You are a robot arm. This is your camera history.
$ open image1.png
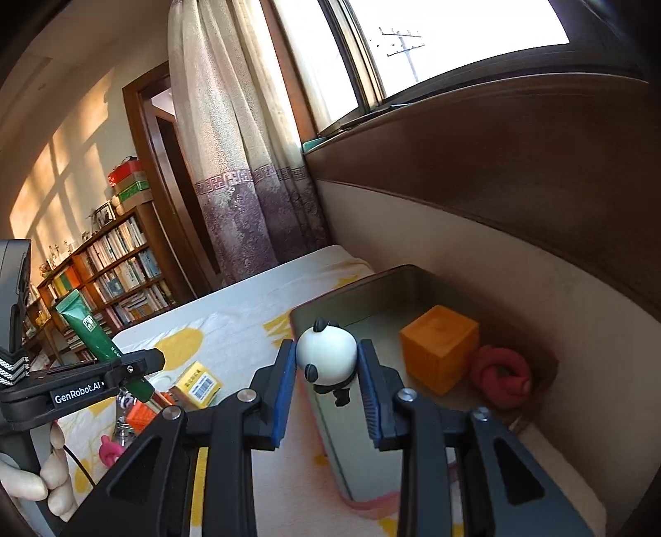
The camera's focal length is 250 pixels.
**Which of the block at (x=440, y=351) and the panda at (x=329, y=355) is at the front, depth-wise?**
the panda

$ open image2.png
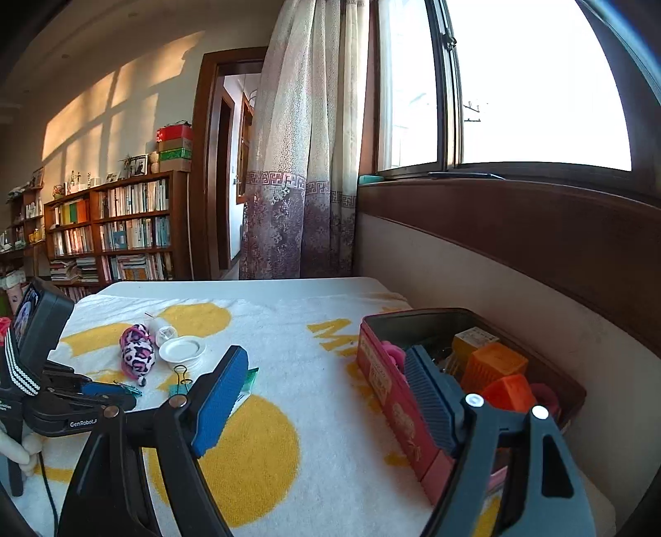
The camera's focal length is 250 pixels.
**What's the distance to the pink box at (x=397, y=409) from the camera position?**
about 0.193 metres

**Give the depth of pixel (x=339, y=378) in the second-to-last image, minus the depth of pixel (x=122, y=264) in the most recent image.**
-1.354 metres

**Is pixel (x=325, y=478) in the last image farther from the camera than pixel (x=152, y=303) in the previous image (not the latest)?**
no

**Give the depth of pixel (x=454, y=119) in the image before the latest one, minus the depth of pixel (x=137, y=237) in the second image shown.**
-1.274 metres

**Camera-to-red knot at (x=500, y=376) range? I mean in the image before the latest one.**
about 0.163 metres

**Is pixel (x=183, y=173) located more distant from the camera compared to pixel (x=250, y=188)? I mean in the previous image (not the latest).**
yes

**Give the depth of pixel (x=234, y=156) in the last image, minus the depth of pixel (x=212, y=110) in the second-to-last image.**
2.064 metres

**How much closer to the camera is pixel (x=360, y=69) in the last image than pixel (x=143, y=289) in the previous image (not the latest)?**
0.759 metres

